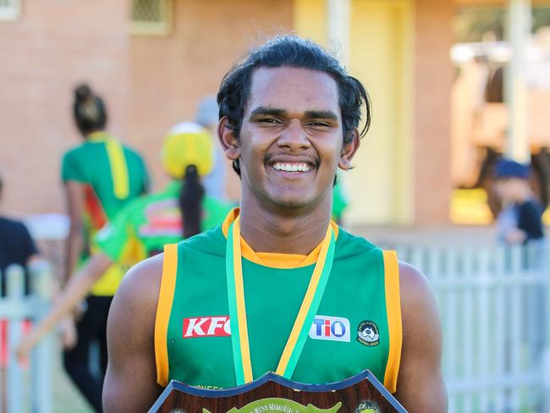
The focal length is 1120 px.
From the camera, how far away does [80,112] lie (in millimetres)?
6488

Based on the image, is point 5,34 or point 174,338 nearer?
point 174,338

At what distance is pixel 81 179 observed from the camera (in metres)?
6.30

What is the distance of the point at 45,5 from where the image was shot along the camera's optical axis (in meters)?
11.1

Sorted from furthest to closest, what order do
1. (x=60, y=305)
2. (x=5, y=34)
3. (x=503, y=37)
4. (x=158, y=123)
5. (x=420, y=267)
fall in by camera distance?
(x=503, y=37), (x=158, y=123), (x=5, y=34), (x=420, y=267), (x=60, y=305)

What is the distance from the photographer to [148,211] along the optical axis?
4.93 meters

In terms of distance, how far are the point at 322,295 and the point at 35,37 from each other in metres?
9.17

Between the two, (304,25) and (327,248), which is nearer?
(327,248)

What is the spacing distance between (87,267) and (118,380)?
8.01 feet

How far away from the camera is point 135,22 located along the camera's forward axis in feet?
44.7

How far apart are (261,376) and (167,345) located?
24cm

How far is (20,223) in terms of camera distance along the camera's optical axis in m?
6.11

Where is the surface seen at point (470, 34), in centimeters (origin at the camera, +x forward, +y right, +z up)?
(3569, 625, 550)

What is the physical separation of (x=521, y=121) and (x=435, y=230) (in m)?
1.88

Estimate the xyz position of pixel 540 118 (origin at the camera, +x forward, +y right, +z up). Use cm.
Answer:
(2044, 485, 160)

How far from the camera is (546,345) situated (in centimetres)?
778

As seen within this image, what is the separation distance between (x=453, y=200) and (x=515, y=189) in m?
14.7

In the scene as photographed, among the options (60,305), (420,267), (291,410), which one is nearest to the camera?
(291,410)

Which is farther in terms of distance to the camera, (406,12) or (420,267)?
(406,12)

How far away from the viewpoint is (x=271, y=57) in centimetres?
262

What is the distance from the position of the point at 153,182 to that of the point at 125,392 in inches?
406

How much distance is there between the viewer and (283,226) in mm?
2576

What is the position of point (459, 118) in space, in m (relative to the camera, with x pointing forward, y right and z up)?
(20.22, 3.33, 1.60)
